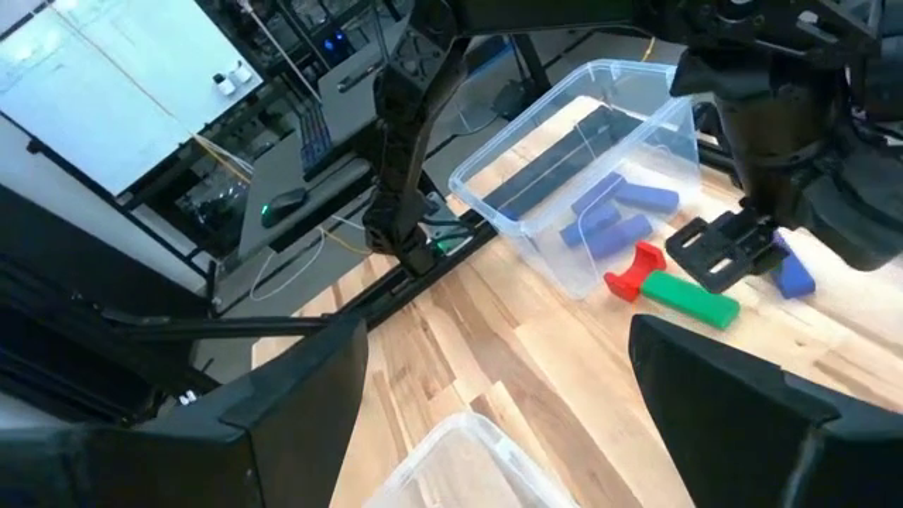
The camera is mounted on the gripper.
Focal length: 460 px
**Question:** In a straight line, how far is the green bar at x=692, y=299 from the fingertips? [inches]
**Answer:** 15.8

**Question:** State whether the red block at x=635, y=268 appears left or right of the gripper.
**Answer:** right

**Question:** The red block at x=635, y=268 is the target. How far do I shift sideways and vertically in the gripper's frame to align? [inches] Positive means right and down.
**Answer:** 7.2, 5.4

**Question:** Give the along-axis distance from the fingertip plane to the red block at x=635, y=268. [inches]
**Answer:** 14.8

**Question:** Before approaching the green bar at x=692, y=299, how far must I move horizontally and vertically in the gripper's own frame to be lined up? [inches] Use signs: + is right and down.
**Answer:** 8.4, 5.6

